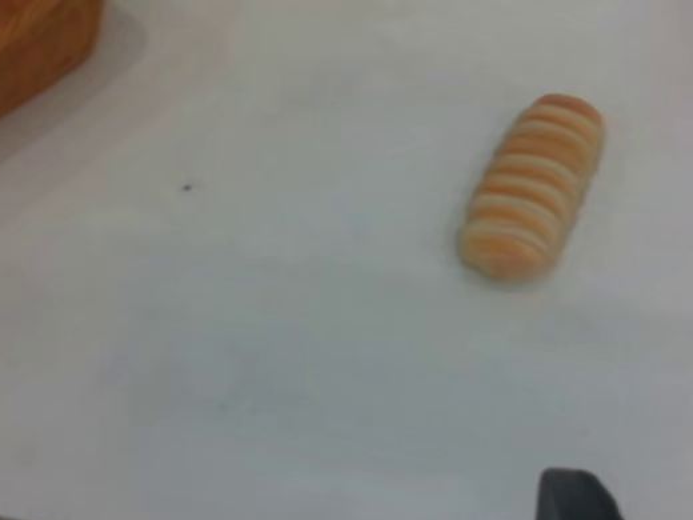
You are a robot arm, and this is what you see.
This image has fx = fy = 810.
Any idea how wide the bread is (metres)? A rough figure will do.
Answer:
0.06 metres
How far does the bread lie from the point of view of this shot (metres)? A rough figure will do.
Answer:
0.49 metres
